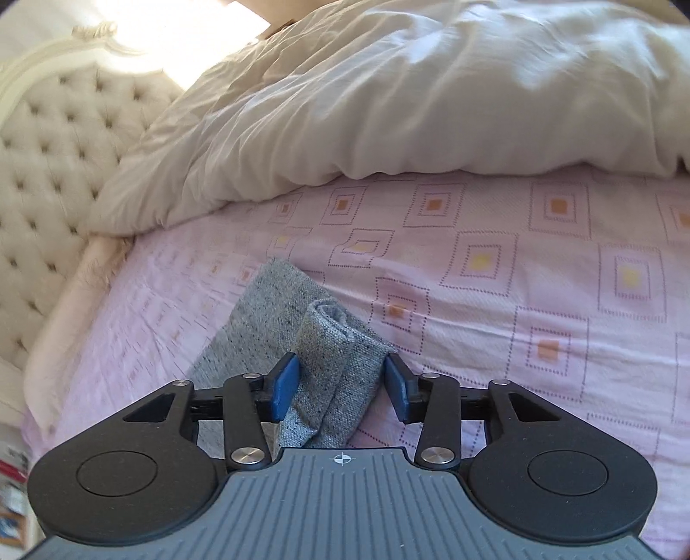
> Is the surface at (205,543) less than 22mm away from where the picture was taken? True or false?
false
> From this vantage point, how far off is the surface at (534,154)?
138mm
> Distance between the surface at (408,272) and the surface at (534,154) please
98mm
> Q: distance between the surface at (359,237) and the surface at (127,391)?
332mm
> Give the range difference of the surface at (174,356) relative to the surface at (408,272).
105mm
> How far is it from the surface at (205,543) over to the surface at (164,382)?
289mm
